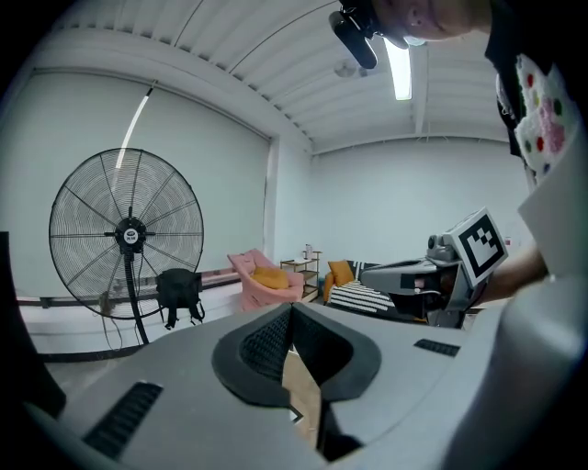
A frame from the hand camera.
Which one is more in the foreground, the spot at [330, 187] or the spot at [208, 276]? spot at [208, 276]
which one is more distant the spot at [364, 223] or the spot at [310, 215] spot at [310, 215]
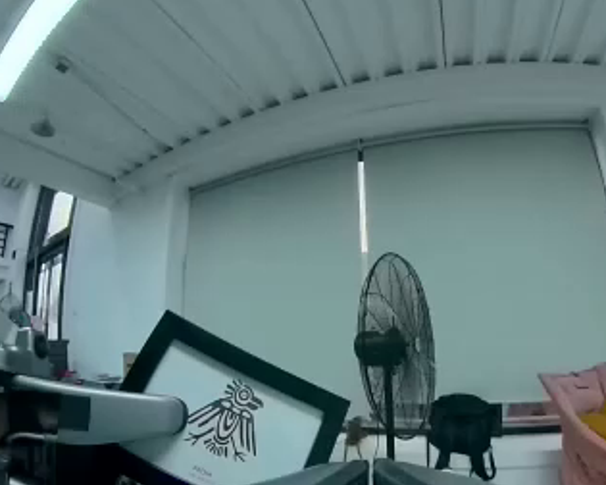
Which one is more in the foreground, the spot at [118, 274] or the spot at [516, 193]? spot at [516, 193]
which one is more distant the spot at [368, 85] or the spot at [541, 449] spot at [368, 85]
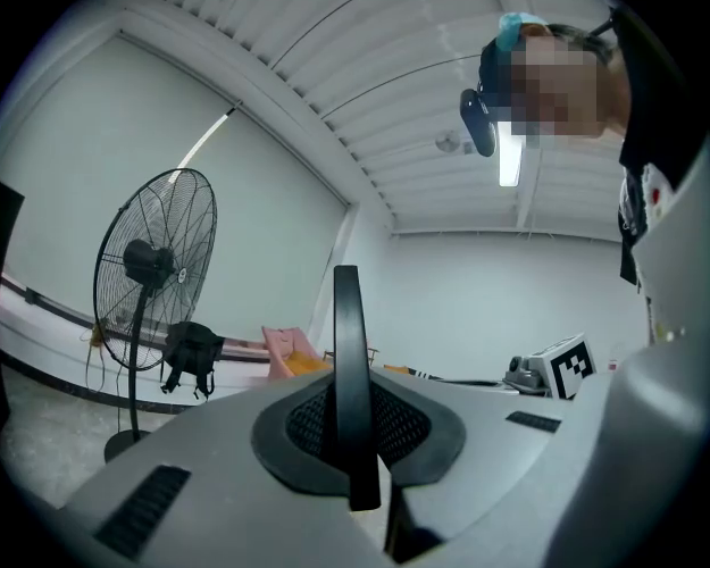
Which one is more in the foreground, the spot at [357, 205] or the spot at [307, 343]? spot at [307, 343]
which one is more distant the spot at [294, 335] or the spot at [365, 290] spot at [365, 290]
